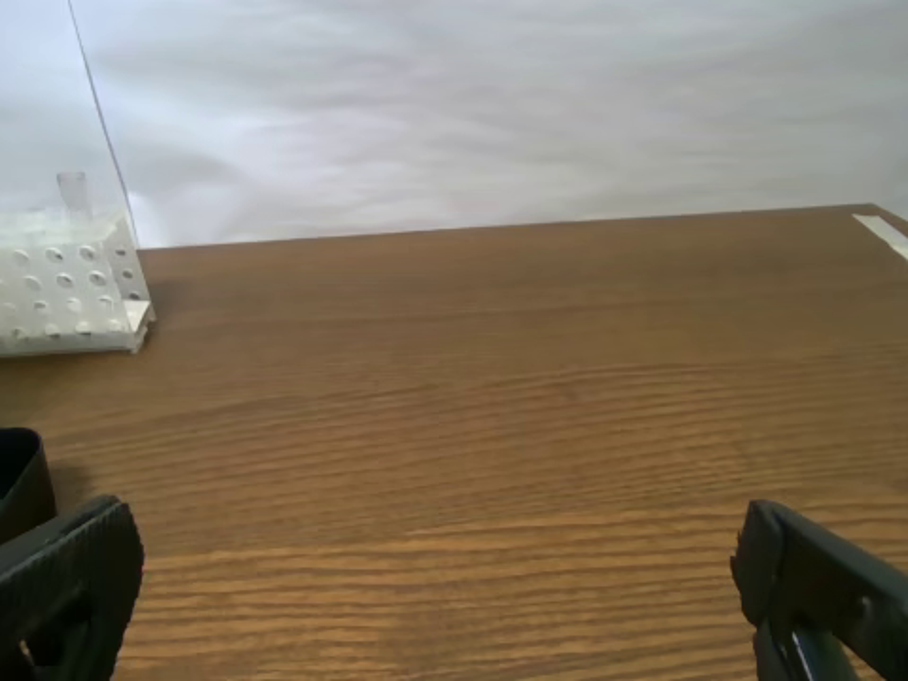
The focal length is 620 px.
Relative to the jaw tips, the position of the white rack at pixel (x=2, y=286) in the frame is higher.
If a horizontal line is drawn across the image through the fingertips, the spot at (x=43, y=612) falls below it.
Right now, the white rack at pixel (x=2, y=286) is 45 cm from the gripper tips.
